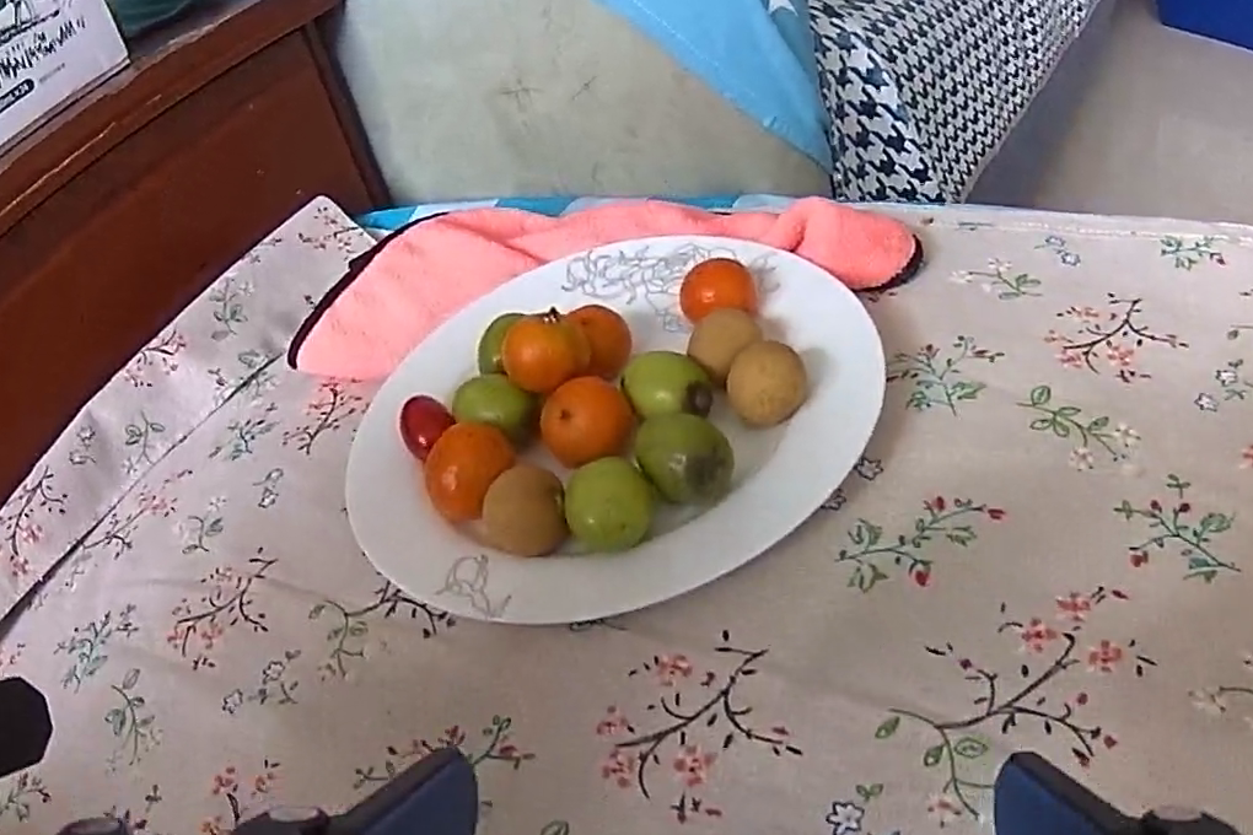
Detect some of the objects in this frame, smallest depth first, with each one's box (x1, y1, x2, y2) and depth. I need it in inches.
1. green fruit: [563, 456, 656, 553], 10.9 in
2. green fruit: [633, 413, 735, 505], 11.2 in
3. brown round fruit: [480, 464, 568, 557], 11.3 in
4. white oval plate: [345, 237, 884, 624], 11.6 in
5. orange fruit: [424, 422, 515, 522], 11.8 in
6. orange fruit: [539, 376, 636, 469], 11.9 in
7. brown round fruit: [726, 339, 808, 427], 12.0 in
8. green fruit: [620, 351, 714, 419], 12.2 in
9. orange fruit: [501, 311, 590, 394], 12.2 in
10. green fruit: [451, 373, 538, 445], 12.6 in
11. red fruit: [399, 395, 455, 462], 13.0 in
12. orange fruit: [565, 305, 633, 377], 13.4 in
13. orange fruit: [679, 257, 758, 323], 13.5 in
14. pink towel: [289, 198, 916, 381], 16.5 in

